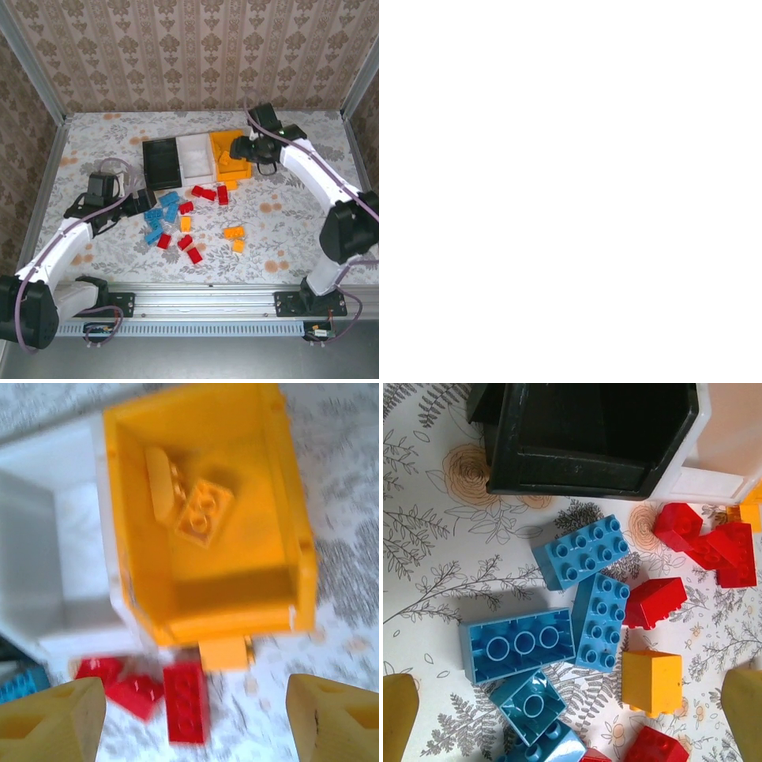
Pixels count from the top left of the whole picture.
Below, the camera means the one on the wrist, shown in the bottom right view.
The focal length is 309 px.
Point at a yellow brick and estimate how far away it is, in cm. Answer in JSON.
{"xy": [652, 681], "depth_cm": 21.3}
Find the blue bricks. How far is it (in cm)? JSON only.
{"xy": [516, 644], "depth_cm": 18.1}
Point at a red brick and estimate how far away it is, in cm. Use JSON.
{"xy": [655, 604], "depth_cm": 22.1}
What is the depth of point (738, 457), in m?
0.271
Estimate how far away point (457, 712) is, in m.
0.176
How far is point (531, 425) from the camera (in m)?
0.211
